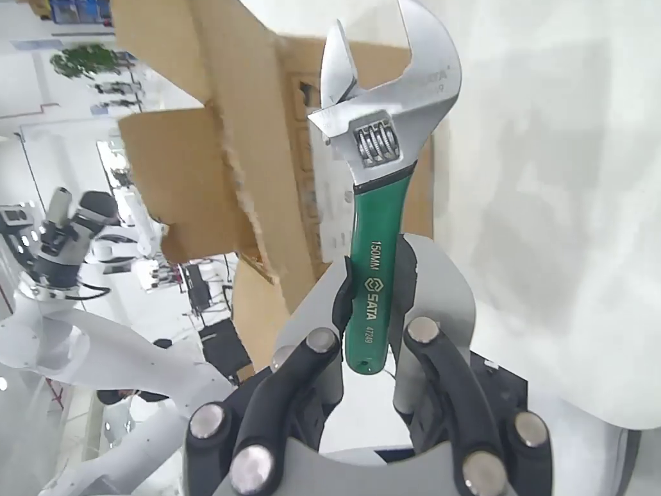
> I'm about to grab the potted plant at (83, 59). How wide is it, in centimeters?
50.2 centimeters.
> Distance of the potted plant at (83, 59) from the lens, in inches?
169.9 inches.
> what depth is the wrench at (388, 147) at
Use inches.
4.3 inches.
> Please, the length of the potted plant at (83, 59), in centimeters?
108.6 centimeters.
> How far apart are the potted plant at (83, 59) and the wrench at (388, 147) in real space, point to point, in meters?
6.797 meters.
